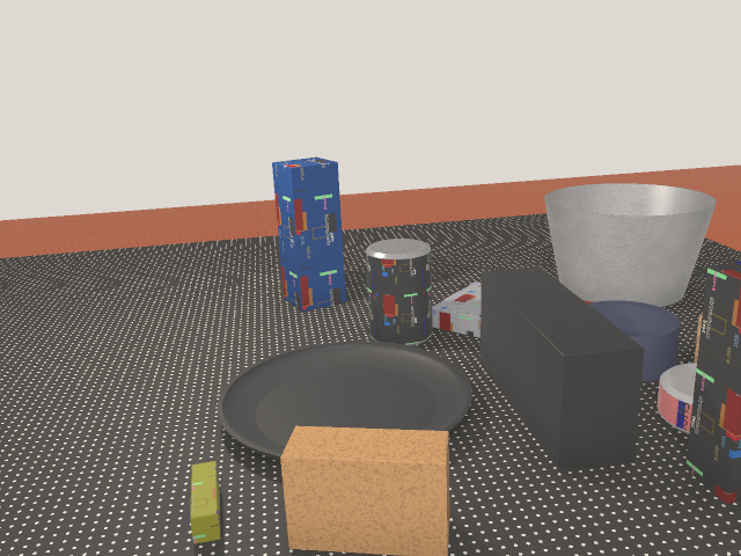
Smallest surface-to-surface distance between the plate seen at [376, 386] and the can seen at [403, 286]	23 millimetres
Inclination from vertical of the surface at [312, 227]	0°
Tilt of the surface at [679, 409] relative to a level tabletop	90°
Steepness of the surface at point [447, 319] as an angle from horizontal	90°
